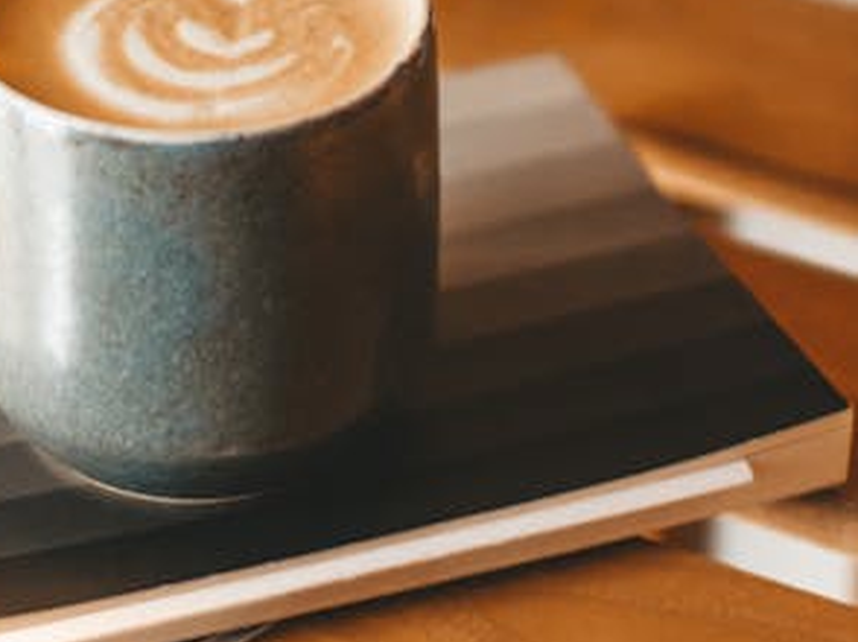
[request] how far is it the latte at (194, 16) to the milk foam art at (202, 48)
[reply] 1.0 cm
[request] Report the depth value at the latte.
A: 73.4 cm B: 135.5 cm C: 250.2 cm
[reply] A: 73.4 cm
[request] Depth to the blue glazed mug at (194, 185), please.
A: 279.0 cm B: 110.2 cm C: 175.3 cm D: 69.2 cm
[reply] D: 69.2 cm
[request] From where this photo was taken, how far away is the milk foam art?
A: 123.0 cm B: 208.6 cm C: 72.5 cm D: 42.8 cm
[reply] C: 72.5 cm
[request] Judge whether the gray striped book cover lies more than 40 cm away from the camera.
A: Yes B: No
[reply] A: Yes
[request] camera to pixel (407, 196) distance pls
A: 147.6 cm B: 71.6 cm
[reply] B: 71.6 cm
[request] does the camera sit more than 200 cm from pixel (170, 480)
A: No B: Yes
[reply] A: No
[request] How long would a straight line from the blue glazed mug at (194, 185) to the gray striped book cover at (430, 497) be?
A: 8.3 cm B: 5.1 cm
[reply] A: 8.3 cm
